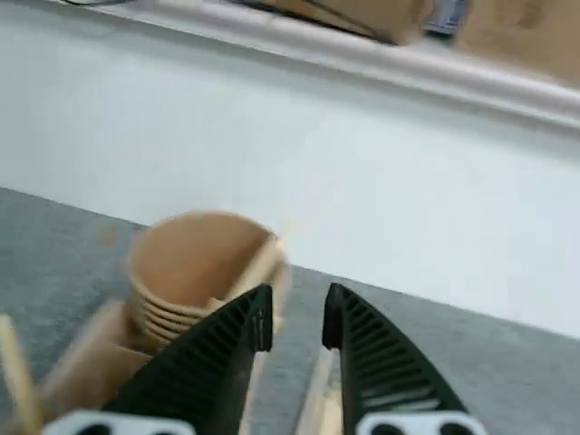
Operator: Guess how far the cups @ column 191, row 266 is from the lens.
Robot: 22.5 cm
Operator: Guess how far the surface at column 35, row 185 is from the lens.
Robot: 50.5 cm
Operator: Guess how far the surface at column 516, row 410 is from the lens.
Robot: 37.7 cm
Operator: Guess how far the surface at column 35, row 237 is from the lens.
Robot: 44.8 cm
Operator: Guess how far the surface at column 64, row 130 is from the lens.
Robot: 46.2 cm
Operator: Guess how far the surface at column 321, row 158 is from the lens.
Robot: 42.8 cm
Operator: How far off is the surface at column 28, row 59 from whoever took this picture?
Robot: 43.0 cm
